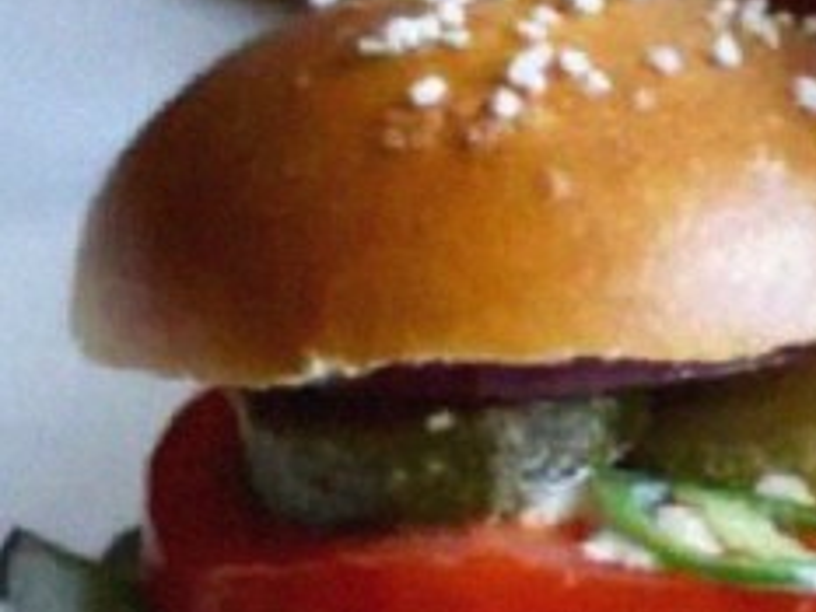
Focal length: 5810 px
The pickle slice at (429, 456), length end to end?
A: 0.060 m B: 0.039 m
-> B
How far does the red tomato slice at (481, 578) lie from the point of view of this shot?
A: 1.292 m B: 0.270 m C: 0.123 m D: 0.591 m
-> D
Estimate the distance that separates the burger bun crust at (523, 194) and the pickle slice at (429, 456).
A: 0.050 m B: 0.029 m C: 0.017 m D: 0.086 m
-> B
